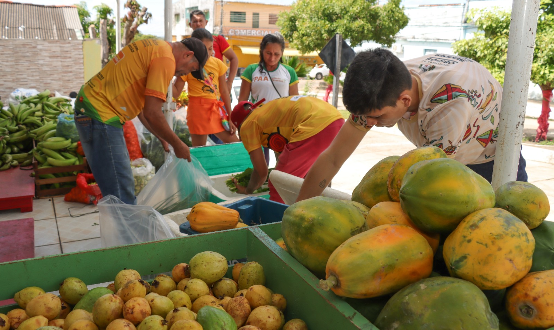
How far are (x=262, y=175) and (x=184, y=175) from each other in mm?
663

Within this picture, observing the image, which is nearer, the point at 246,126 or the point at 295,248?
the point at 295,248

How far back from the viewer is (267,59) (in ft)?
15.7

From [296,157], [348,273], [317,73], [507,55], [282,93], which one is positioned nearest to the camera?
[348,273]

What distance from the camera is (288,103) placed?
3.17 meters

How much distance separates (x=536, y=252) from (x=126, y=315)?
1112mm

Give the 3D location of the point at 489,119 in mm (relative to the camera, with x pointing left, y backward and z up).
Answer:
(-1086, -2115, 234)

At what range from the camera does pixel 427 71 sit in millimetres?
2035

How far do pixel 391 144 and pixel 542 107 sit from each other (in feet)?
10.7

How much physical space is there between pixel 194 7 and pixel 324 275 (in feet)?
139

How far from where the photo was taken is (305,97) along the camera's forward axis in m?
3.22

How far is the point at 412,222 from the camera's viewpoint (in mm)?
1130

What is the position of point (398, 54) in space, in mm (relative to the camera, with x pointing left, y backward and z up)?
(-7931, -26922, 7220)

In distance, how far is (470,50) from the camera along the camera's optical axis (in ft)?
31.8

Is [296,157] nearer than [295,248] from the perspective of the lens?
No

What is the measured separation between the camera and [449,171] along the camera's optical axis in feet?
3.46

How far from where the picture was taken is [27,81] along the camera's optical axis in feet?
31.9

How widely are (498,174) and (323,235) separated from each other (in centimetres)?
131

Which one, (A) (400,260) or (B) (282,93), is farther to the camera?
(B) (282,93)

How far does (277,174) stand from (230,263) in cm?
82

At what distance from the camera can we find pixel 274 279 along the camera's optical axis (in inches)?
53.7

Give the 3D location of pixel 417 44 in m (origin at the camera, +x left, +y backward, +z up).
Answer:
(-8.61, -25.34, 7.39)

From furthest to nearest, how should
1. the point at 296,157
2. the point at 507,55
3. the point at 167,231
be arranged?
1. the point at 296,157
2. the point at 167,231
3. the point at 507,55
